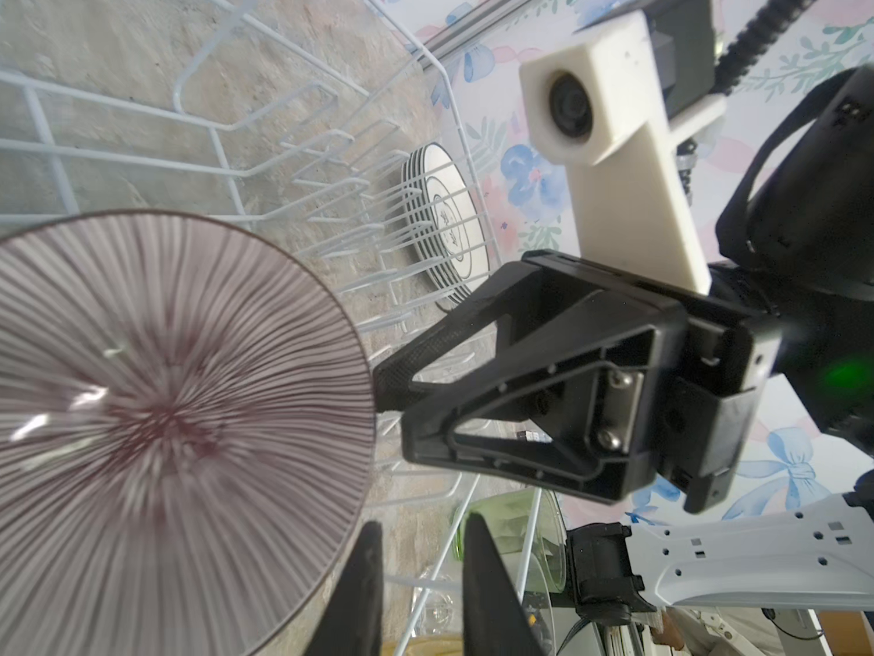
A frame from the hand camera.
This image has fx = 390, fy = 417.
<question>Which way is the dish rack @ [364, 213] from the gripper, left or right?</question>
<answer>left</answer>
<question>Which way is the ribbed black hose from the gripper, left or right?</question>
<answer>right</answer>
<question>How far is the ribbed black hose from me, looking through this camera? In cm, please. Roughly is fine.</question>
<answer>11</answer>
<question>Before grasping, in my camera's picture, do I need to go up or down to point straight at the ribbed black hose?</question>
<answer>up</answer>
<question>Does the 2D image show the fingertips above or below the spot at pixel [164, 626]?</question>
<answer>above</answer>
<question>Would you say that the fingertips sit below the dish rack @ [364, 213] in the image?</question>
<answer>yes</answer>
